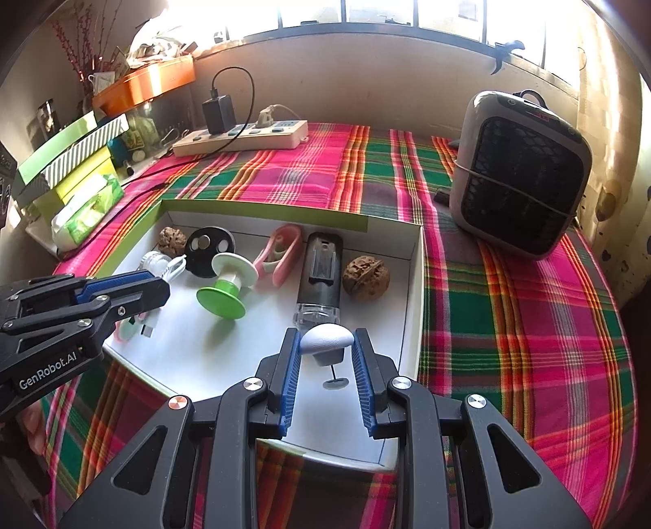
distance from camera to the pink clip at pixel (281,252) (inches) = 7.0
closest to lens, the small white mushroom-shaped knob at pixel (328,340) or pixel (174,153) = small white mushroom-shaped knob at pixel (328,340)
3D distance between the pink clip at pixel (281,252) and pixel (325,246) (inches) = 1.3
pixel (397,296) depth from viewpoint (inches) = 6.5
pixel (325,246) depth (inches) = 6.7
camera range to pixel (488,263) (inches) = 7.2
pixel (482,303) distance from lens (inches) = 6.2
